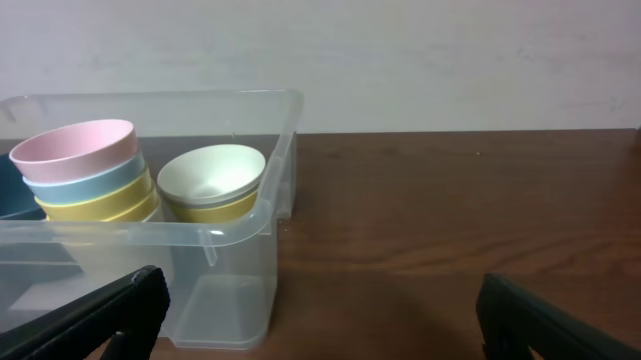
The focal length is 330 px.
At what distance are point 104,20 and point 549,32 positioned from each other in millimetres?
722

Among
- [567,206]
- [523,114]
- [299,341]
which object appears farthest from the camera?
[523,114]

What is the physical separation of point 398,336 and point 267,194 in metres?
0.16

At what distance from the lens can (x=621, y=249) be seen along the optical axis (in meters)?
0.34

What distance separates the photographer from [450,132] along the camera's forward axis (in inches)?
23.84

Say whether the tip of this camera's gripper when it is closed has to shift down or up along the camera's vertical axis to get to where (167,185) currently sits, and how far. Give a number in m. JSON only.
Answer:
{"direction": "up", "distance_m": 0.027}

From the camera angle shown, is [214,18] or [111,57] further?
[111,57]

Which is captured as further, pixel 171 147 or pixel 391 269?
pixel 171 147

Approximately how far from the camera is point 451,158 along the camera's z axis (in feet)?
1.71

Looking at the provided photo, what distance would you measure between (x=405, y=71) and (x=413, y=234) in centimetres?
31.0

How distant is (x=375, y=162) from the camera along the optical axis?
1.694ft

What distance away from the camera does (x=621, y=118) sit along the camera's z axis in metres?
0.58

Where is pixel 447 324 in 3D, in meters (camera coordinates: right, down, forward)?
(0.108, 0.122, 0.270)

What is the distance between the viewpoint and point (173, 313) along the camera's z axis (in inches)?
9.18

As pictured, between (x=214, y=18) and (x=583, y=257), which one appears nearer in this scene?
(x=583, y=257)

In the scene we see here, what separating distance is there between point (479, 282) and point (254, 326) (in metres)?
0.21

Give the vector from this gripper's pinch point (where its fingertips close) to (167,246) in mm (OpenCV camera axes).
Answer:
(-86, 4, 92)

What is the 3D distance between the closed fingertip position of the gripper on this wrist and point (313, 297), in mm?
218

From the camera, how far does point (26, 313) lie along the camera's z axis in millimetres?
252

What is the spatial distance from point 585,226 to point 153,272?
450 millimetres

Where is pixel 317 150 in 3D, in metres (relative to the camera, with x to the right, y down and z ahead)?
(0.001, -0.049, 0.563)

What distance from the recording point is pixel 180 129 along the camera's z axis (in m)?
0.42

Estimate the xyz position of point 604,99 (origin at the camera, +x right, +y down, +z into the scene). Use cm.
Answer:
(50.7, -14.0, 56.9)

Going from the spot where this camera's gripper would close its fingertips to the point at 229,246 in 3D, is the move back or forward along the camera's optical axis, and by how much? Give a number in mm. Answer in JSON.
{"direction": "forward", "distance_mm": 88}

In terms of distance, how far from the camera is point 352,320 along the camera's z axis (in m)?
0.28

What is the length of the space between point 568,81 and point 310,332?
0.60 meters

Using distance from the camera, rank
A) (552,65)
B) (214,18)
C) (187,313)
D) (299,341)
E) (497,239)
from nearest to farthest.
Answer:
(187,313), (299,341), (497,239), (214,18), (552,65)
